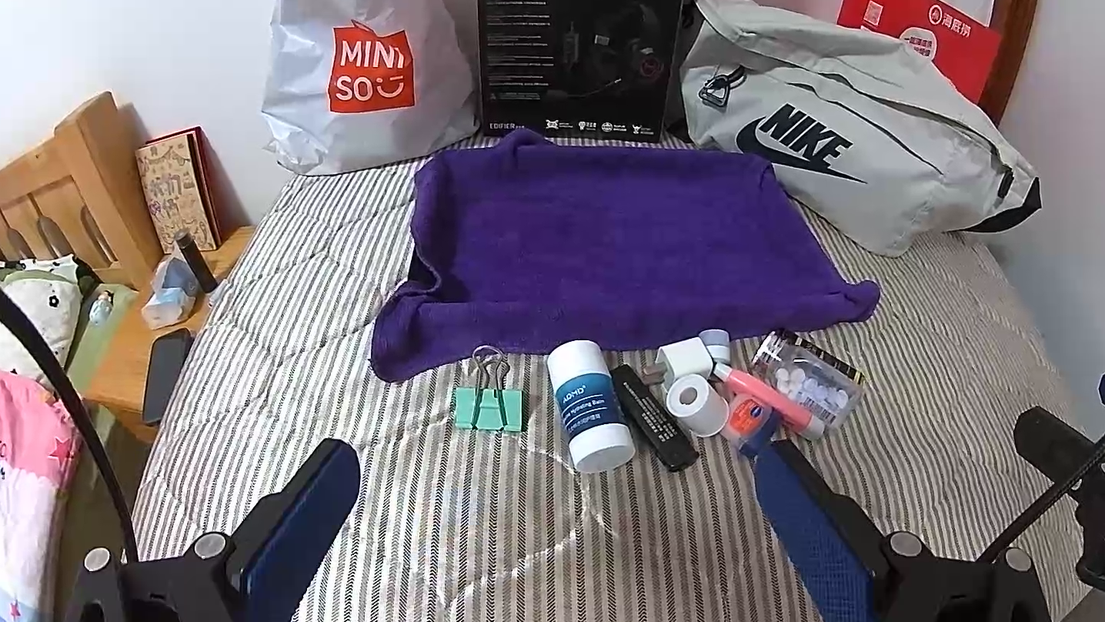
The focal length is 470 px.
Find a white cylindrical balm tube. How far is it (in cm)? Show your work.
Position in the image: (589, 406)
Opposite edges: (559, 416), (616, 397)
Size in the image = √((616 - 559)² + (416 - 397)²) = 60 px
Actual size ≈ 3.4 cm
Depth = focal length · actual size / size in the image = 470 · 3.4 / 60 = 26.6 cm
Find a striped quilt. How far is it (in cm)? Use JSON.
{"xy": [489, 583], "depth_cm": 22.0}
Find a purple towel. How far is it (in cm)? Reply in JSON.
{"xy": [605, 244], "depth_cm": 39.6}
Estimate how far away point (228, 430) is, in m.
0.27
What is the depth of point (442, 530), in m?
0.24
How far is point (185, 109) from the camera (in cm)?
53.4
